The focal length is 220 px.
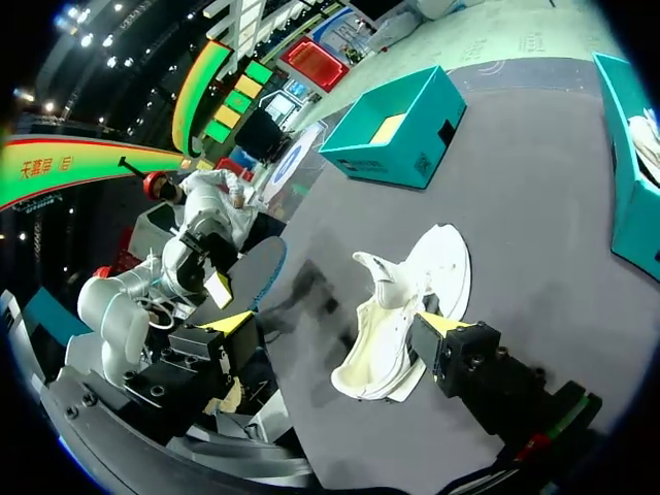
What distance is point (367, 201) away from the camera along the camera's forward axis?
588 millimetres

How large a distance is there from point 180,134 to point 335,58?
18.568ft

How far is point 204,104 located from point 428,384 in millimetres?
8238

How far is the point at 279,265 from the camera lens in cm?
21.5

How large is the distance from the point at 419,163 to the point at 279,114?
7680 millimetres

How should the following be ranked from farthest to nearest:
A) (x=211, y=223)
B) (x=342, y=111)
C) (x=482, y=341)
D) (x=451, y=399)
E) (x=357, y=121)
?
(x=342, y=111)
(x=357, y=121)
(x=211, y=223)
(x=451, y=399)
(x=482, y=341)

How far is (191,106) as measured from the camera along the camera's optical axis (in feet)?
15.891

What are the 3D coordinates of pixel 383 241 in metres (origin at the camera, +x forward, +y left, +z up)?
(0.470, -0.105, -0.010)

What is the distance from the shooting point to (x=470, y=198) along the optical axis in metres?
0.336

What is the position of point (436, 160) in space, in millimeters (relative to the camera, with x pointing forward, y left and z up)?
(428, -226, 171)

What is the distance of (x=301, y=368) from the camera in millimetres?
456

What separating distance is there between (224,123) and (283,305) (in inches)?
293.99

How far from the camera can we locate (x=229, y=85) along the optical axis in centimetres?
529.3

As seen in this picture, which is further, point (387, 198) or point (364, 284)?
point (387, 198)

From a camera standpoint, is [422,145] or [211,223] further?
[422,145]

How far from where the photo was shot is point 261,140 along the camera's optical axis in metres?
6.117

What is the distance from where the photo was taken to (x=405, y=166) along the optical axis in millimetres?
405

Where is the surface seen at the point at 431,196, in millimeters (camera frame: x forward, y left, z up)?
(416, -200, 85)

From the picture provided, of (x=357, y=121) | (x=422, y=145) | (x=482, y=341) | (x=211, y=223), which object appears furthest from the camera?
(x=357, y=121)

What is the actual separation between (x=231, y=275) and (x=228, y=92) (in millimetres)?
7848

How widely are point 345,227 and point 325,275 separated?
146 millimetres

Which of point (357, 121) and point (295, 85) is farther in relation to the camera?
point (295, 85)

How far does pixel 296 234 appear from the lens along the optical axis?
0.856 metres
